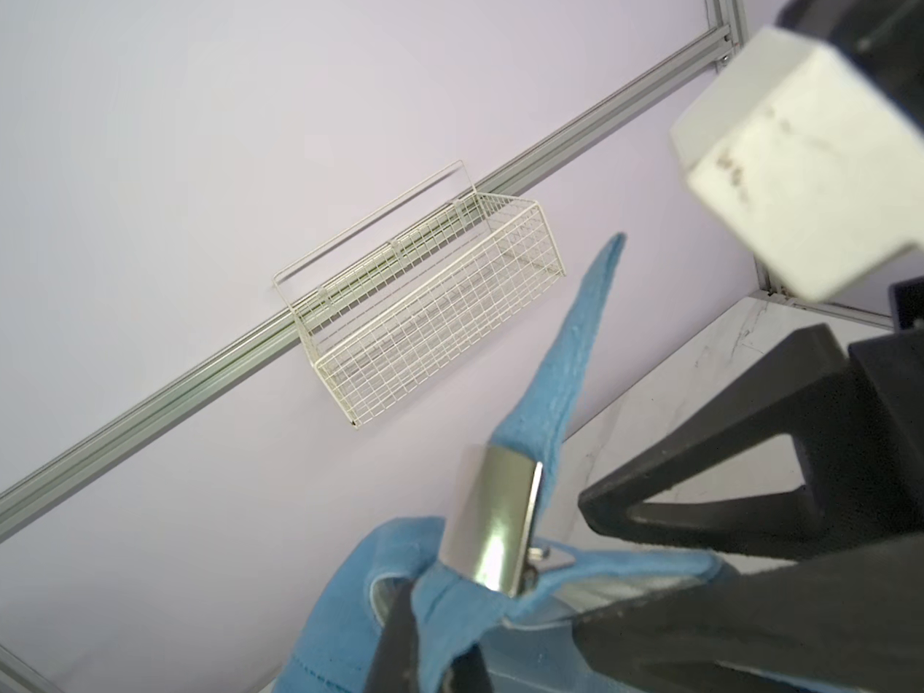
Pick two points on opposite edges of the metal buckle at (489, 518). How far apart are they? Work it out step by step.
True size ≈ 1.2 cm
Edges: (457, 512), (533, 527)
Size in the image = √((533 − 457)² + (527 − 512)²) = 77 px
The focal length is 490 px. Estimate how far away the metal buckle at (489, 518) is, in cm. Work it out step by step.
Distance from the camera = focal length × true size / size in the image = 490 × 1.2 / 77 = 7.6 cm
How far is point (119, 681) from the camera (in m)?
0.630
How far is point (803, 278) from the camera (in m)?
0.064
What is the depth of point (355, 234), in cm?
57.8
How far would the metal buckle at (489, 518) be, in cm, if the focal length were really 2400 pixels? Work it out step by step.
Distance from the camera = focal length × true size / size in the image = 2400 × 1.2 / 77 = 37.4 cm
